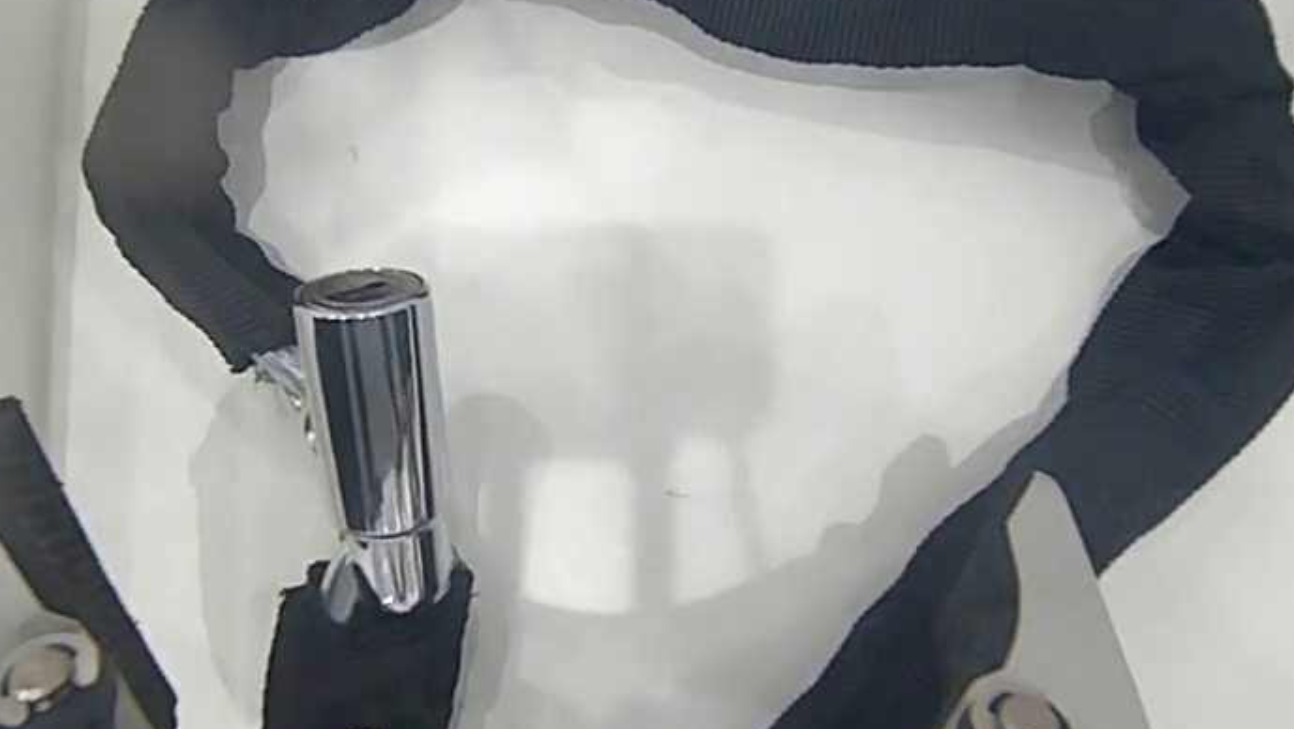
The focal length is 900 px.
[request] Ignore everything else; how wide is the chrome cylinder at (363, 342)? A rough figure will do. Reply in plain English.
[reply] A gripper closing on the chrome cylinder at (363, 342) needs an opening of about 2 centimeters.
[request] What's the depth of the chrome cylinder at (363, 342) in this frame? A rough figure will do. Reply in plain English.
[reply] The camera sees the chrome cylinder at (363, 342) at a depth of 12 centimeters.
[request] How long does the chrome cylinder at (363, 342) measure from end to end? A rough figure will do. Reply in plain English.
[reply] Taking its longest dimension, the chrome cylinder at (363, 342) measures about 5 centimeters.
